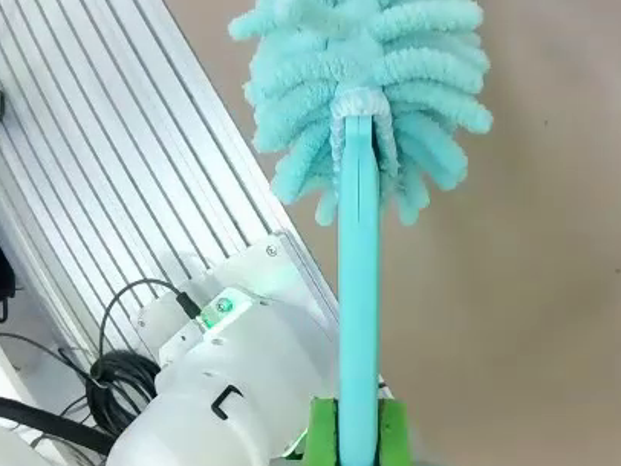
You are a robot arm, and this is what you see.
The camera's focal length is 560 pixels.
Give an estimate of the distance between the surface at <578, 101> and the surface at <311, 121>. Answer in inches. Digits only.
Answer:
8.7
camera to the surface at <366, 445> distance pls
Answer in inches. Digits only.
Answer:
4.6
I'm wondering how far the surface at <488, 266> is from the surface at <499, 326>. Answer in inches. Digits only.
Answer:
1.7
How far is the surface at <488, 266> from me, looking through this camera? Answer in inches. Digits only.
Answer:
13.7
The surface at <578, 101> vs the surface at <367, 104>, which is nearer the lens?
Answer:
surface at <367, 104>
